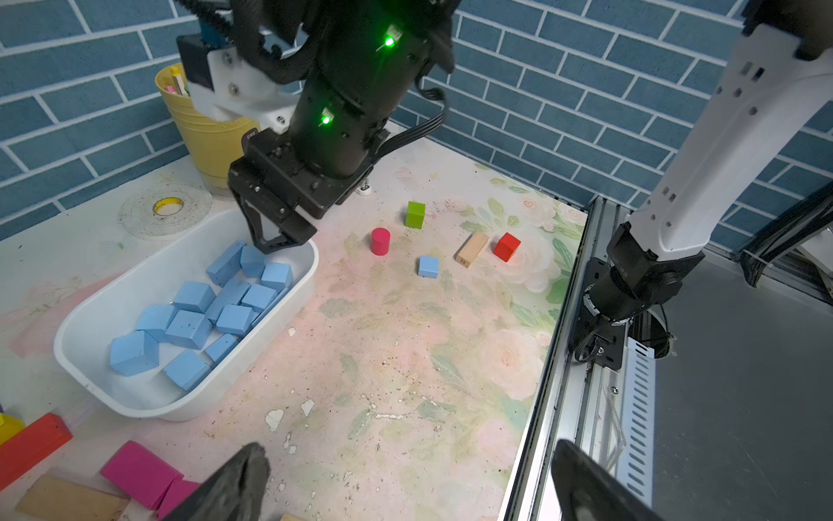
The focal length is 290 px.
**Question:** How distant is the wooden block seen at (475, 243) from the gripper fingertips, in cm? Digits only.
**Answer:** 43.8

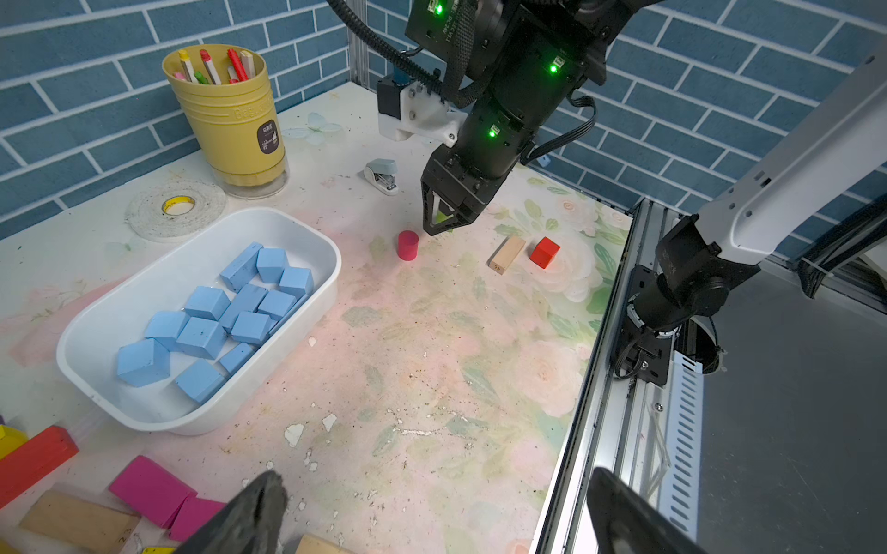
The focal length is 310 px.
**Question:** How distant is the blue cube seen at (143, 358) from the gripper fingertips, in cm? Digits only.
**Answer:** 35.0

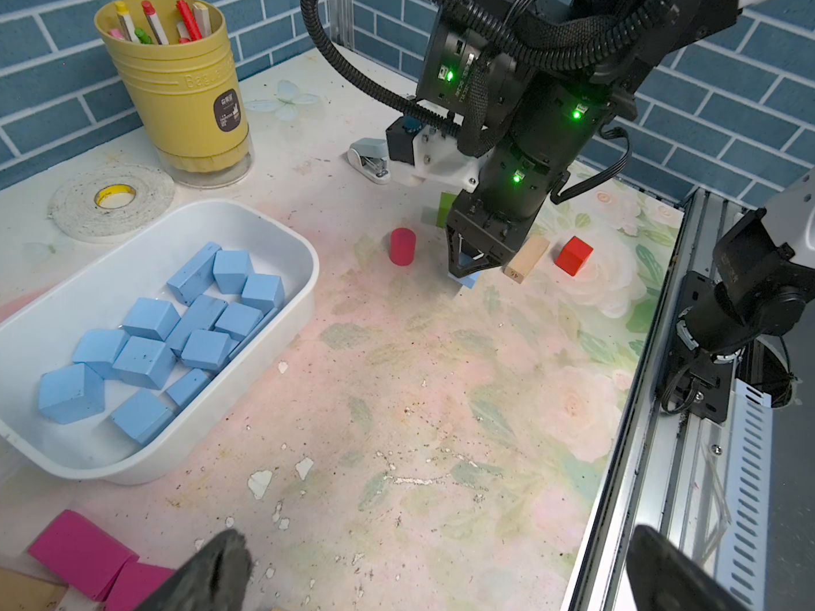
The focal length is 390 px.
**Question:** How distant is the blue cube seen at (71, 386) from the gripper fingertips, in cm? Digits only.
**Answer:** 35.0

